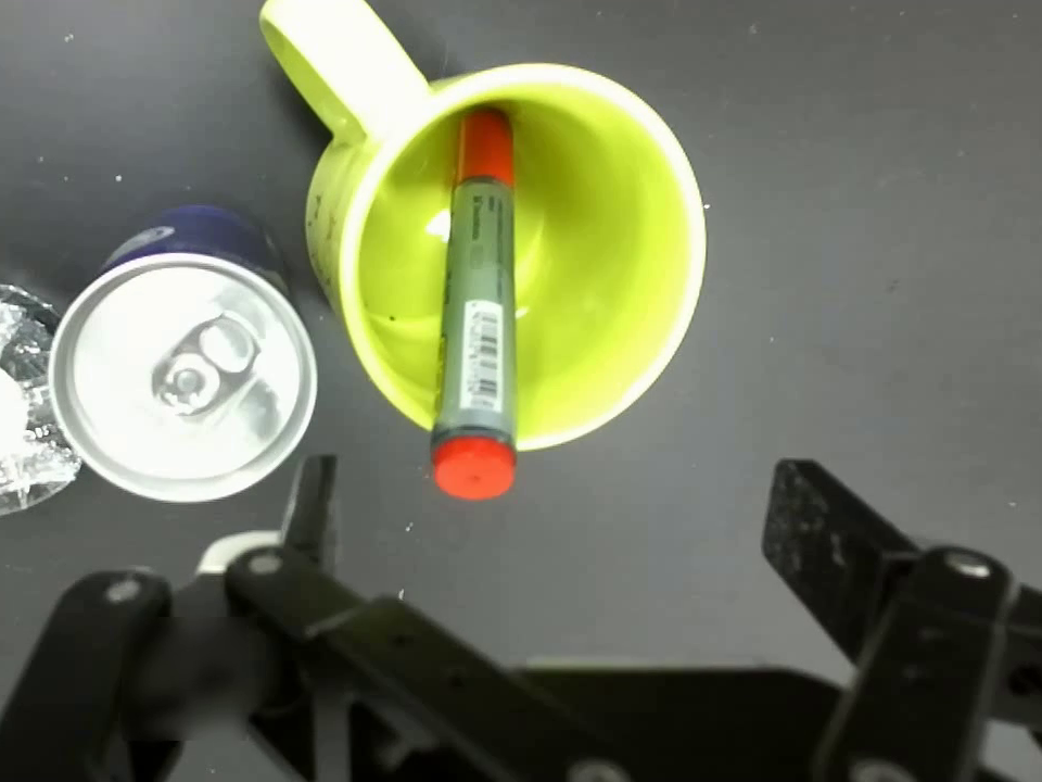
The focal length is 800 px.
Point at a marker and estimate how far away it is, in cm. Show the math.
Location: (483, 249)
Edges: (444, 304), (515, 304)
Apparent size = 515 - 444 = 71 px
Physical size ≈ 1.6 cm
Depth = focal length * physical size / apparent size = 800 * 1.6 / 71 = 18.0 cm
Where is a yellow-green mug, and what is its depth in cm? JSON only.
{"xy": [623, 261], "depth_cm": 20.9}
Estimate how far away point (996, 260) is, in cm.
32.1
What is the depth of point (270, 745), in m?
0.11
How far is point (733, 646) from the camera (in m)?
0.36
